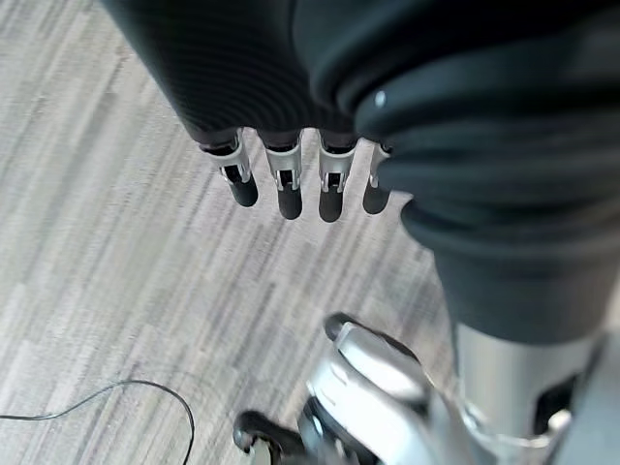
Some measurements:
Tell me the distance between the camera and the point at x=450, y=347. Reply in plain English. 22 inches or so.
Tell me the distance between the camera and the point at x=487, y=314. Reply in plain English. 3 inches or so.
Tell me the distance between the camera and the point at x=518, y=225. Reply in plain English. 2 inches or so.
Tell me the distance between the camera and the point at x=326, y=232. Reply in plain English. 23 inches or so.
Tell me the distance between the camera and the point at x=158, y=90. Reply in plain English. 25 inches or so.
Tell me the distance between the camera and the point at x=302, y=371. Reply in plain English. 23 inches or so.
